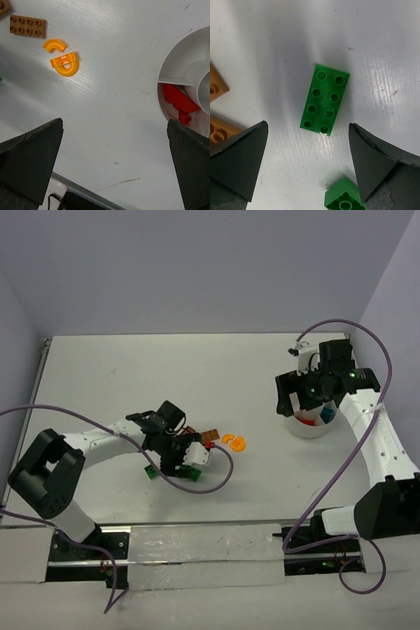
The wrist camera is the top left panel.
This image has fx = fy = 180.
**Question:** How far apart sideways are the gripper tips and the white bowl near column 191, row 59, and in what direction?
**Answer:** 11.2cm to the right

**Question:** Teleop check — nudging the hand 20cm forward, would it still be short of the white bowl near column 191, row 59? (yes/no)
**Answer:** no

